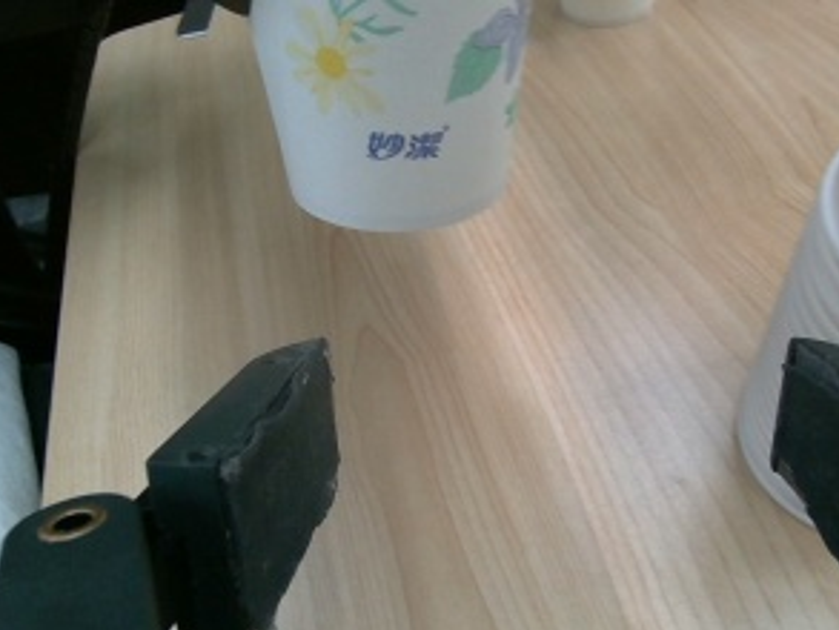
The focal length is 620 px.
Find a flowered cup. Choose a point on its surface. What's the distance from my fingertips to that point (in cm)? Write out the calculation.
Where the fingertips would meet: pixel (554, 379), depth ≈ 11.2 cm
Flowered cup: pixel (390, 73), depth ≈ 11.9 cm
Ahead = object depth - fingertip depth = 11.9 - 11.2 = 0.7 cm
Right of the fingertips ≈ -3.1 cm
Down from the fingertips ≈ -5.8 cm
Distance = √(ahead² + right² + down²) = √(0.7² + (-3.1)² + (-5.8)²) = 6.6 cm
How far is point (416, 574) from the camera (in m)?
0.189
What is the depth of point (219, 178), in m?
0.310
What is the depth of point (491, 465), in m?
0.206
